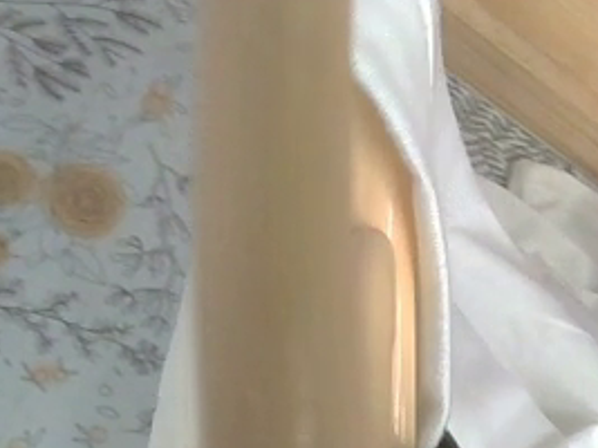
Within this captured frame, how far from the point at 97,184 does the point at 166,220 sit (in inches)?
1.55

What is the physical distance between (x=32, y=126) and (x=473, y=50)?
0.810 feet

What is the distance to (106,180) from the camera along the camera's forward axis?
0.473 meters

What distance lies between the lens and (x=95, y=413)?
443 mm

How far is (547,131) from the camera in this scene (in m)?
0.541

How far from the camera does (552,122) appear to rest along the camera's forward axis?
0.530 metres

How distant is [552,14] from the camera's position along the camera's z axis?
0.572 metres

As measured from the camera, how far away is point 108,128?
1.574 feet

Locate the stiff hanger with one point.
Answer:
(299, 236)

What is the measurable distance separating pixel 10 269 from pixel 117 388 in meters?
0.079

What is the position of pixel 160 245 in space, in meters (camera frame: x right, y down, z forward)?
(-0.072, 0.012, 0.472)

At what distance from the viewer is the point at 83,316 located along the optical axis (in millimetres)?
453

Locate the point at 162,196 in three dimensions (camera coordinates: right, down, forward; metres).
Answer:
(-0.072, -0.014, 0.479)

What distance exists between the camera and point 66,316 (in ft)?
1.479
